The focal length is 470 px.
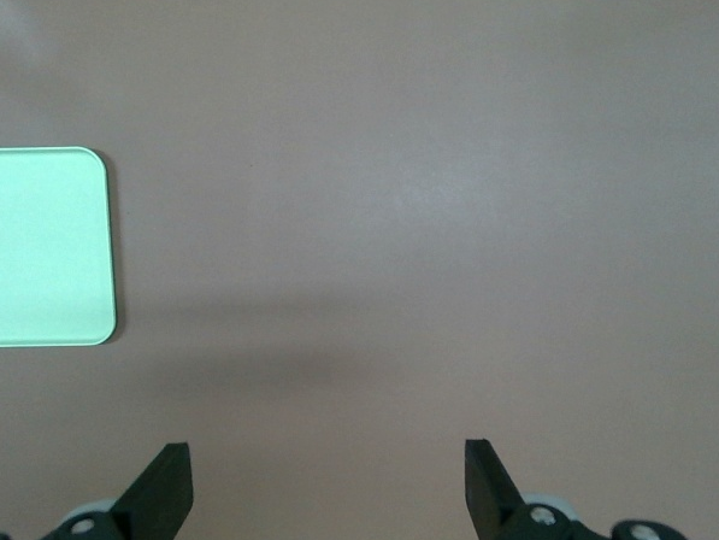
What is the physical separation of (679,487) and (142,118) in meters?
0.904

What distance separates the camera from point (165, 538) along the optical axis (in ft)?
0.416

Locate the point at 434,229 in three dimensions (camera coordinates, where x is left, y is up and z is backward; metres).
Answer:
(-0.100, 0.054, -0.627)

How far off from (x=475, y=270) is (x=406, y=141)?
0.639ft

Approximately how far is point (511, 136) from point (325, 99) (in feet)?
0.817

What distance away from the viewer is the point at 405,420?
2.126 feet

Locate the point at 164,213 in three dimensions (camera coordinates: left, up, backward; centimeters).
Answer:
(26.3, 7.5, -62.7)

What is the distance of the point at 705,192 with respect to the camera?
620 mm

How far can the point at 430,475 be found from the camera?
2.146 ft

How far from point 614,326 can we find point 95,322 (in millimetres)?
713

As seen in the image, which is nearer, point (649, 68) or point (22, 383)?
point (649, 68)

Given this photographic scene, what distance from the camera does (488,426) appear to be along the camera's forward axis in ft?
2.127

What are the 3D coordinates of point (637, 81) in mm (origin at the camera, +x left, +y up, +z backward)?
(-365, 247, -609)

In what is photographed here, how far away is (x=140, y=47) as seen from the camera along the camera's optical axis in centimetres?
60.9

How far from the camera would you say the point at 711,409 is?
25.38 inches

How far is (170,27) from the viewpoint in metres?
0.607

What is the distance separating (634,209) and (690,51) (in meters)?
0.212

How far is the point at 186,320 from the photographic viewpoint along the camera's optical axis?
0.638m

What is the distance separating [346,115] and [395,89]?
72 millimetres

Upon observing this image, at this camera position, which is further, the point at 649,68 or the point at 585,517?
the point at 585,517
